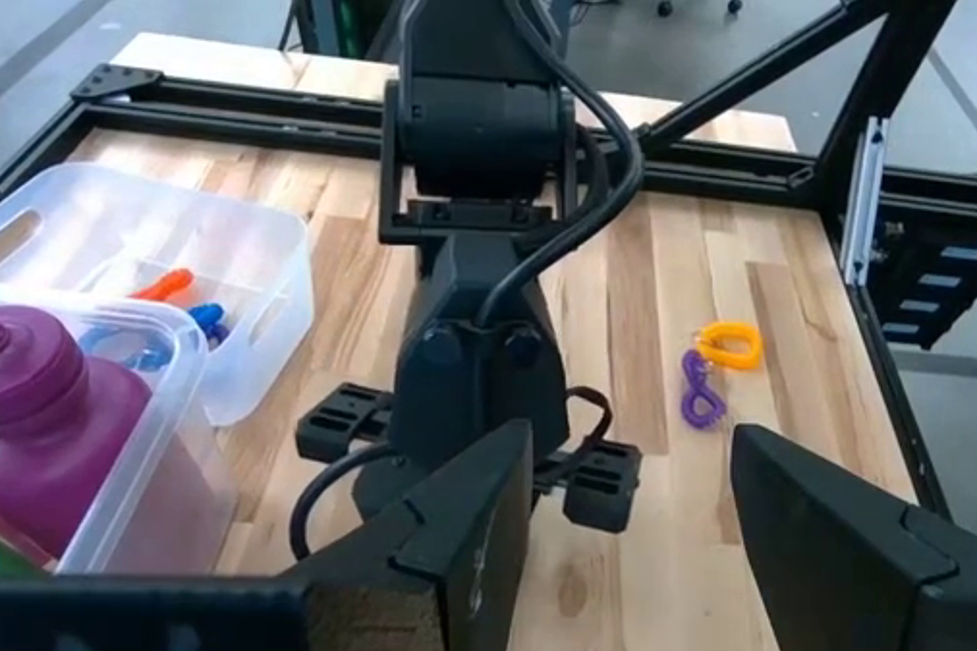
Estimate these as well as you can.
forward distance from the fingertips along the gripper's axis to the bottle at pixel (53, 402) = 12.0 centimeters
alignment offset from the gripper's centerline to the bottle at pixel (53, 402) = 21.2 centimeters left / 4.5 centimeters down
